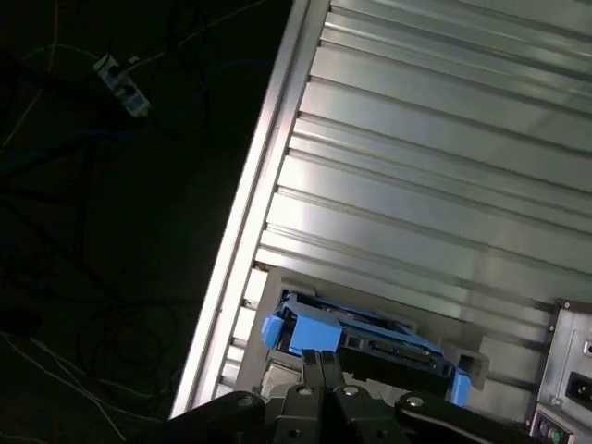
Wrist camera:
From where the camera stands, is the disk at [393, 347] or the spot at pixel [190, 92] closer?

disk at [393, 347]

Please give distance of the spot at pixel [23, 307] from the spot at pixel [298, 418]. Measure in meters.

1.455

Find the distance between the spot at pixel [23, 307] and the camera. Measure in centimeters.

120.7

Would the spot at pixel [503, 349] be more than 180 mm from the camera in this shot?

Yes

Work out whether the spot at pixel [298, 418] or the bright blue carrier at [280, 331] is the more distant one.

bright blue carrier at [280, 331]

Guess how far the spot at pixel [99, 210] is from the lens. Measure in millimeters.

1211

